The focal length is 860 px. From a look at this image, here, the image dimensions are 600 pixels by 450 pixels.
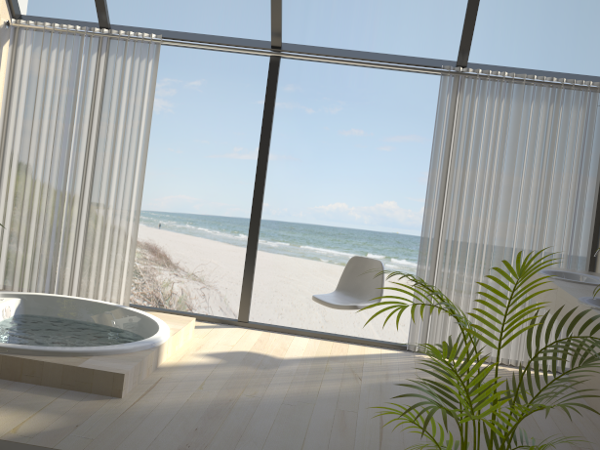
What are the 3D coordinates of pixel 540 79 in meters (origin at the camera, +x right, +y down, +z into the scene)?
(1.71, -1.04, 6.14)

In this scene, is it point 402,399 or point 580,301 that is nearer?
point 580,301

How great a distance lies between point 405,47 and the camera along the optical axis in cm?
1639

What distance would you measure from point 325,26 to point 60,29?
417 inches

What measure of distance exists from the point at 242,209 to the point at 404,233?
314cm

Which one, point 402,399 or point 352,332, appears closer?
point 402,399

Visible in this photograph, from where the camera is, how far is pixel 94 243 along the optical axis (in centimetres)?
649

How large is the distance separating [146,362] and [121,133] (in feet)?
7.38

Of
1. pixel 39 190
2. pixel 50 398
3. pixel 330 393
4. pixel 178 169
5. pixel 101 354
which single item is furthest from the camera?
pixel 178 169

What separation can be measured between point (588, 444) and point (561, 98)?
2.51m

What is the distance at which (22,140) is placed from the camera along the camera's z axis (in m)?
6.51

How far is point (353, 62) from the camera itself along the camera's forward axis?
6.23 m

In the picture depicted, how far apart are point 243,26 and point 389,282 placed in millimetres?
5655

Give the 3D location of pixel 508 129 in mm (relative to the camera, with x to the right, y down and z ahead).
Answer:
(1499, -689, 6202)

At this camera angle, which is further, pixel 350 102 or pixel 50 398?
pixel 350 102

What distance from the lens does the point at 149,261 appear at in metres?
16.5

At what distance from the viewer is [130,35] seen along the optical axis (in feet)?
20.9

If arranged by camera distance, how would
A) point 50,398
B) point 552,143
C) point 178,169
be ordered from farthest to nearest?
point 178,169
point 552,143
point 50,398

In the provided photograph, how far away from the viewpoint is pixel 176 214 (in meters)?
16.5

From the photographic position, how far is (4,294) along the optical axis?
232 inches

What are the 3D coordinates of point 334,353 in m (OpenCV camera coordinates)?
(0.23, 0.89, 6.06)

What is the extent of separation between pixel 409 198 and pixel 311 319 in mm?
3006

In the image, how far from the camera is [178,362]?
527 centimetres
